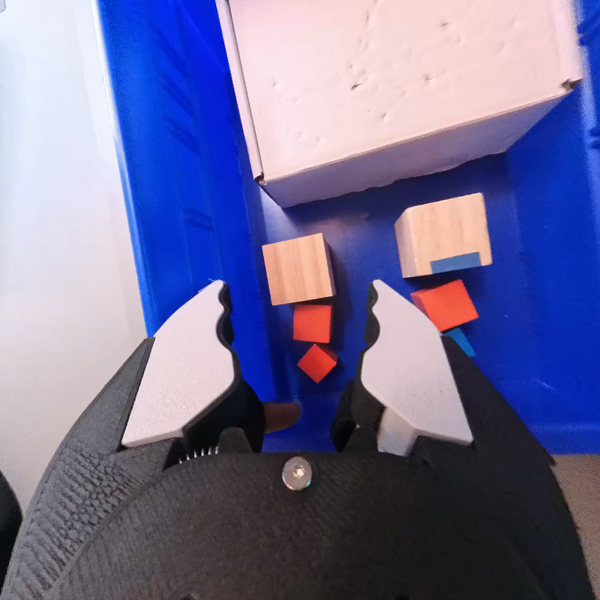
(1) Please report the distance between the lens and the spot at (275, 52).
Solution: 0.136 m
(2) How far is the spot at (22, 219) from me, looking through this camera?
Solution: 0.263 m
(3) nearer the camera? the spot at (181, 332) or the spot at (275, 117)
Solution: the spot at (181, 332)
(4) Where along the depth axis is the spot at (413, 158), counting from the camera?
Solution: 0.146 m
